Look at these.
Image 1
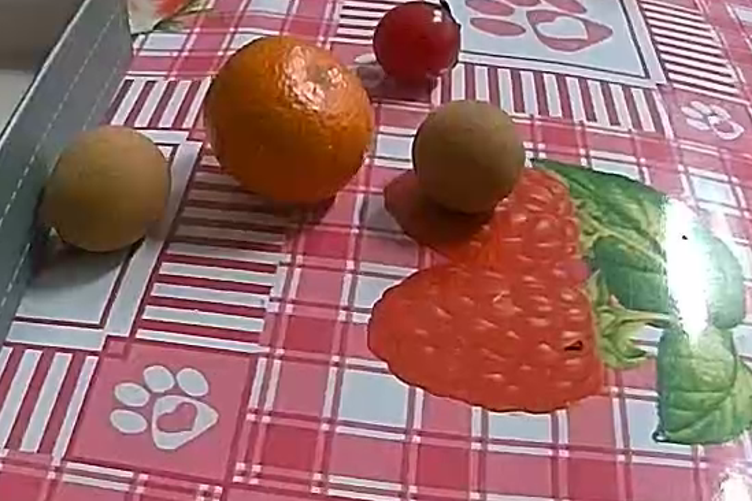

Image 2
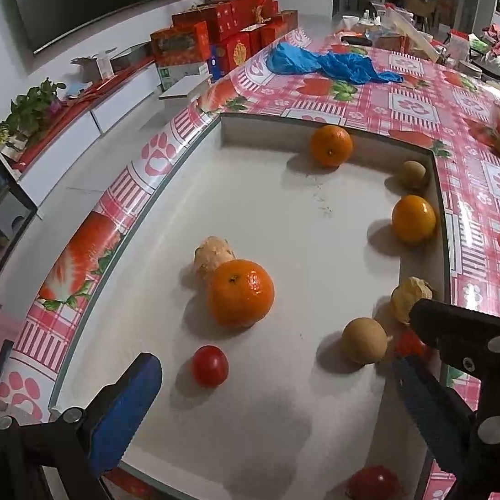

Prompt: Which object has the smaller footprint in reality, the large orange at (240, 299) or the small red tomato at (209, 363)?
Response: The small red tomato.

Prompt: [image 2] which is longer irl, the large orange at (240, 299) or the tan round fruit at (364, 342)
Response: The large orange.

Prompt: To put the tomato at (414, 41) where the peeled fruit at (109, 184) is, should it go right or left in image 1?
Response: Left.

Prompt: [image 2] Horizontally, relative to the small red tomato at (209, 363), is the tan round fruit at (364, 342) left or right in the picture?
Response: Right.

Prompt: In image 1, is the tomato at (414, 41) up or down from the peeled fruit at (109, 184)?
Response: Up.

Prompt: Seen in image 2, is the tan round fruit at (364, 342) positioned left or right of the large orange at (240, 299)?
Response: Right.

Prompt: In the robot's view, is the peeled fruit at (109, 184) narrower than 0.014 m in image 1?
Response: No.

